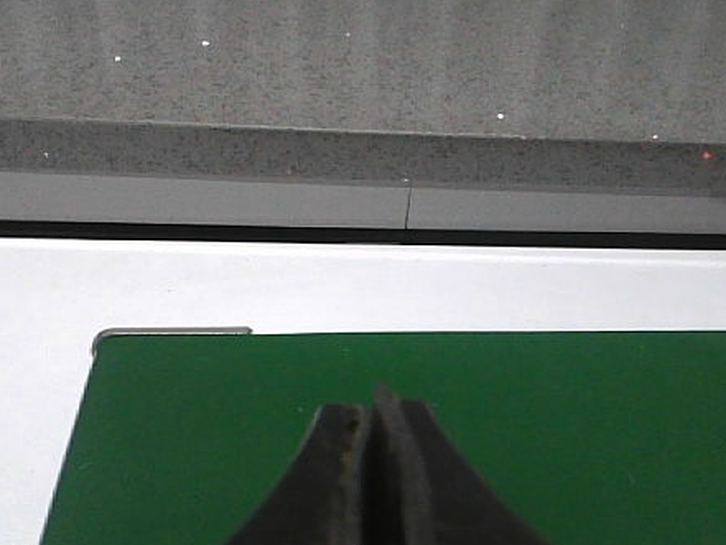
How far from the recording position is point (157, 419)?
37.1 cm

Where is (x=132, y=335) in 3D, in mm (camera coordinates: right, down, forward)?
(-118, 32, 414)

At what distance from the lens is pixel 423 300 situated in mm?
564

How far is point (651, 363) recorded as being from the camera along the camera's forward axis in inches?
16.47

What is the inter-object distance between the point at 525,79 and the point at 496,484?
396 mm

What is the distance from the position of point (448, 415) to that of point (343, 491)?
0.973ft

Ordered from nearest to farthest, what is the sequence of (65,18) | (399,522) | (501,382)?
(399,522), (501,382), (65,18)

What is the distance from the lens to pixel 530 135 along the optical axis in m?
0.569

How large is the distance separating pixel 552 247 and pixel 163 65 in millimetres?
335

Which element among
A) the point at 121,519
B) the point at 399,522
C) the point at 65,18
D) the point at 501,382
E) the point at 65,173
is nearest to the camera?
the point at 399,522

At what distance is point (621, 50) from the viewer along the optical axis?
71.6cm

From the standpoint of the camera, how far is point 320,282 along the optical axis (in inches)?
22.65

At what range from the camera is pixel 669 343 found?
1.416 ft

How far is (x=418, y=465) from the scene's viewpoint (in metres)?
0.096

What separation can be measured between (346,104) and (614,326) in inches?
9.76

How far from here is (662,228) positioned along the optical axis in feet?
2.067

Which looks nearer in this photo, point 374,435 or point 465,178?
point 374,435

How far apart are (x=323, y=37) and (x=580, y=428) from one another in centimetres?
45.1

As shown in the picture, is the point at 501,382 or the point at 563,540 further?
the point at 501,382

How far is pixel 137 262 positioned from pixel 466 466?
51.6 cm

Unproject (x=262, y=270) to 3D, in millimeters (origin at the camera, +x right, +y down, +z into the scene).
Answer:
(-72, -1, 582)

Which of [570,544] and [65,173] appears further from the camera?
[65,173]

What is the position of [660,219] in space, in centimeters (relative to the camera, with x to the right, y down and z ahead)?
(23.0, -4.1, 62.5)
